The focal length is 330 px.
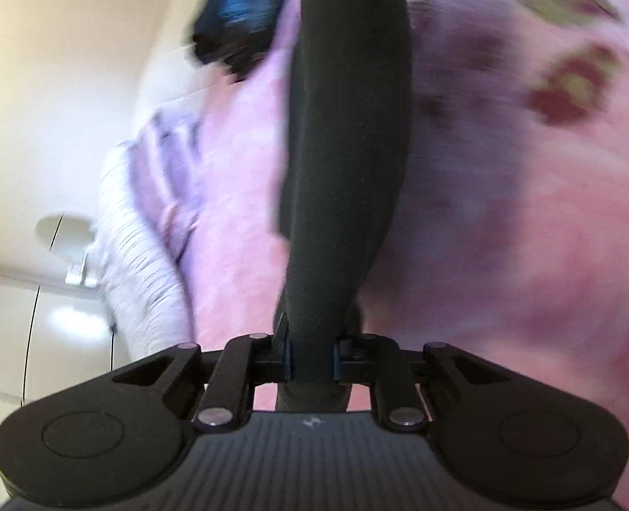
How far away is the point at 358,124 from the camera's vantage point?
0.280 feet

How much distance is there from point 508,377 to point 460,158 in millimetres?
140

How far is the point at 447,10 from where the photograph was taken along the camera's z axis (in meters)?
0.18

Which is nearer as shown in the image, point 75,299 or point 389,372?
point 389,372

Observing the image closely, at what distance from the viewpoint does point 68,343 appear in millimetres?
1472

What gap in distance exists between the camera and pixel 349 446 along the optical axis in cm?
5.5

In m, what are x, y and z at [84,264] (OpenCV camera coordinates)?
(-1.363, 0.068, 1.581)

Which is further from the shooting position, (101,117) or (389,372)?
(101,117)

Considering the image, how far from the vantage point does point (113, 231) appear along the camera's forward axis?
2.538ft

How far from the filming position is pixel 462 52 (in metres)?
0.17

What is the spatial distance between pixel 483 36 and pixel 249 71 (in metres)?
0.57

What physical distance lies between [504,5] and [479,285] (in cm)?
18.1

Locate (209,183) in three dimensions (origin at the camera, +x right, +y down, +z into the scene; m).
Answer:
(-0.267, -0.181, 0.784)

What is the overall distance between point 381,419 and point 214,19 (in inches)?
25.33

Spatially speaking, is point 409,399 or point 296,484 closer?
point 296,484

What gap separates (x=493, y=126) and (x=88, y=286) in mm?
2131

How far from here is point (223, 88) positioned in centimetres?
81.8

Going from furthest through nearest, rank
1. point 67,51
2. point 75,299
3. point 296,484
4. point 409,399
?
1. point 75,299
2. point 67,51
3. point 409,399
4. point 296,484

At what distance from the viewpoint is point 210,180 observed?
2.546ft

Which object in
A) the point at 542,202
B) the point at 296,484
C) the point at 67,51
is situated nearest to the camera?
the point at 296,484

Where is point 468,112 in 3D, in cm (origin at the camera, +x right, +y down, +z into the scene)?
(9.4, -8.6, 16.9)

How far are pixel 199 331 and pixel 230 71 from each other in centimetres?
57.9

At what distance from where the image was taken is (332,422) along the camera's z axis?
2.45 inches
